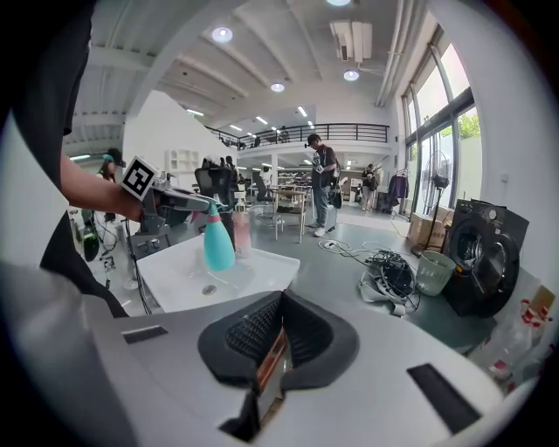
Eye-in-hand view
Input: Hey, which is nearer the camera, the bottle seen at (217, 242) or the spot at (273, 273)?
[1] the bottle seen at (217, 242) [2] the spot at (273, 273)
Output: [1] the bottle seen at (217, 242)
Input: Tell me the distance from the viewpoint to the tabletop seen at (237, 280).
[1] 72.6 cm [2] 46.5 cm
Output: [2] 46.5 cm
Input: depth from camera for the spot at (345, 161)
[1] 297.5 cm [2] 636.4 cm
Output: [2] 636.4 cm
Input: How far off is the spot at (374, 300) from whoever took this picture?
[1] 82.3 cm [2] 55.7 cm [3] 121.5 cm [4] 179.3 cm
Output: [1] 82.3 cm
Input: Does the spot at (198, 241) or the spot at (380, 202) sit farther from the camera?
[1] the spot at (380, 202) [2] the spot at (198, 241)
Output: [1] the spot at (380, 202)
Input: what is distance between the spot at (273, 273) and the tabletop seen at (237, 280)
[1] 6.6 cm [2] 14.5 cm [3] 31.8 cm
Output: [2] 14.5 cm
